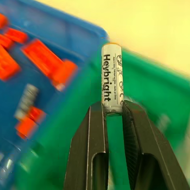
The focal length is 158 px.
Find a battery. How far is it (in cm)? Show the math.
Position in the image: (111, 77)
Endpoints: (101, 78), (123, 78)
Span in the image = 123 - 101 = 22 px
Actual span: about 1.3 cm
Depth = focal length * actual span / span in the image = 158 * 1.3 / 22 = 9.3 cm
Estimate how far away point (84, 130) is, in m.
0.067
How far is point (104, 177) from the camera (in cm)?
6.1
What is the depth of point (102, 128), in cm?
6.6
